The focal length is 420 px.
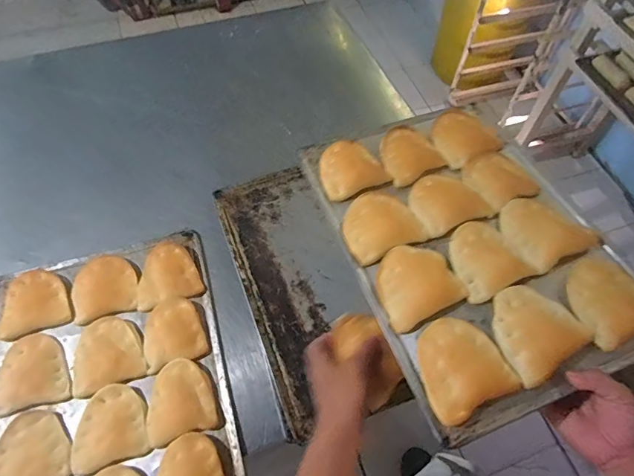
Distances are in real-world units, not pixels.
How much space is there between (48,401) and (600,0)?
1.720m

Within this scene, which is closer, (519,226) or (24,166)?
(519,226)

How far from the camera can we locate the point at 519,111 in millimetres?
1685

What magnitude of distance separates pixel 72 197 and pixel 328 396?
0.615 meters

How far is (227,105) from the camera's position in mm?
914

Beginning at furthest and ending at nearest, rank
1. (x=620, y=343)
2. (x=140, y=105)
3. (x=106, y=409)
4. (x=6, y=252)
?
(x=140, y=105), (x=6, y=252), (x=106, y=409), (x=620, y=343)

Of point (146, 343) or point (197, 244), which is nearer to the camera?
point (146, 343)

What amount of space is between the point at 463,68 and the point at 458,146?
1491 mm

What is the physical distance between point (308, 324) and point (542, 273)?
0.340 meters

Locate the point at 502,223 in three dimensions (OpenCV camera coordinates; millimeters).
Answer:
(246, -19, 552)

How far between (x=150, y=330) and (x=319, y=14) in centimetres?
85.8

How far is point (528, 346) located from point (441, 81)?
2063mm

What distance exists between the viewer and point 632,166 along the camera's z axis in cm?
180.9

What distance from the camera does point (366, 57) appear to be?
1009mm

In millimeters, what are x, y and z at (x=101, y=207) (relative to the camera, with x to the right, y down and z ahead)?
(-391, -56, 793)

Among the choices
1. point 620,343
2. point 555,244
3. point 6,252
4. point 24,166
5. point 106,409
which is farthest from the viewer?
point 24,166

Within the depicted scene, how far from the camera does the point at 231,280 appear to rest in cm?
70.4

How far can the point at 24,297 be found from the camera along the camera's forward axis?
665 millimetres

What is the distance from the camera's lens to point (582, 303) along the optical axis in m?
0.481

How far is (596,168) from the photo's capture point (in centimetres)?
194.2

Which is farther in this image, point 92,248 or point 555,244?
point 92,248

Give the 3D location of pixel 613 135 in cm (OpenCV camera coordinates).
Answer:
(131.8, -45.4, 182.3)

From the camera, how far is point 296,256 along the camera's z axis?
0.723m
